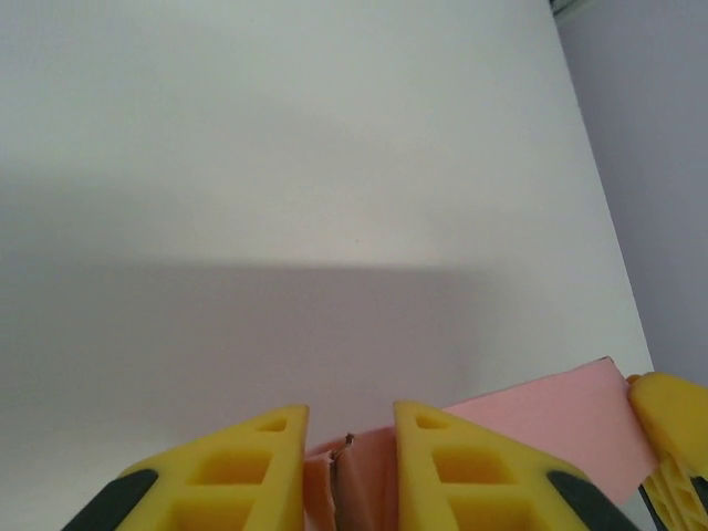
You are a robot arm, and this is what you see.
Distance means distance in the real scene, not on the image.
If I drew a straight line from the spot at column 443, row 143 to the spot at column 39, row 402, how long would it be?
Around 9.8 in.
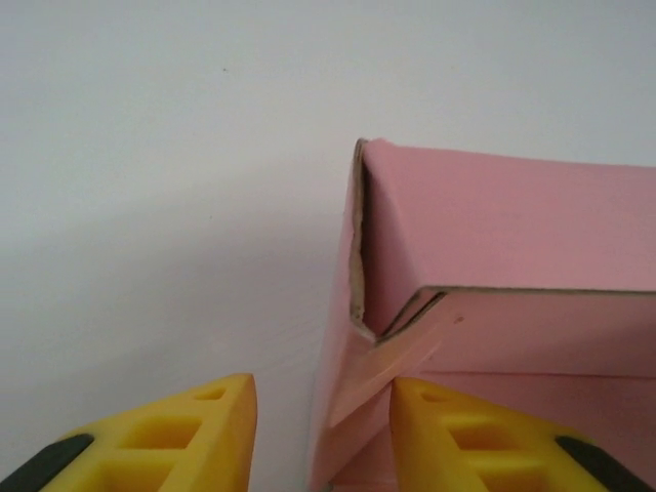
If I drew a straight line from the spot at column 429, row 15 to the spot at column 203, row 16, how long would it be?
Around 7.4 in.
